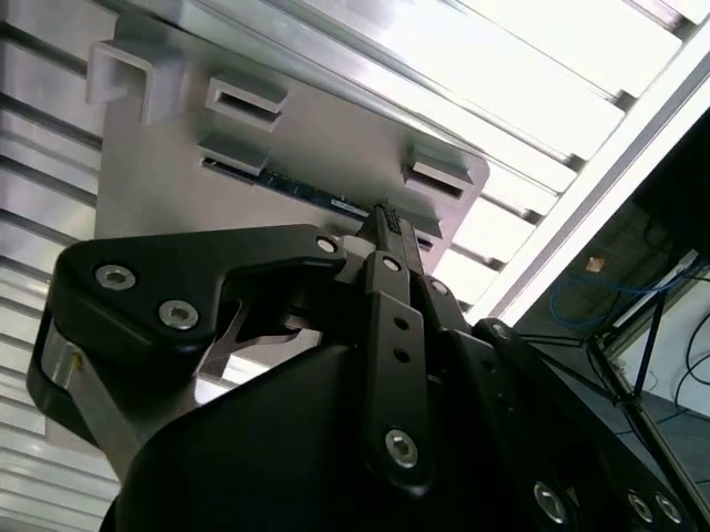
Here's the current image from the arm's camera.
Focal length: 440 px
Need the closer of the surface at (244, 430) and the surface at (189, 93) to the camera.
It's the surface at (244, 430).
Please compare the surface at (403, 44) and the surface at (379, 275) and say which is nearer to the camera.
The surface at (379, 275) is nearer the lens.
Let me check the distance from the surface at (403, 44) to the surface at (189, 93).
The distance is about 0.117 m.
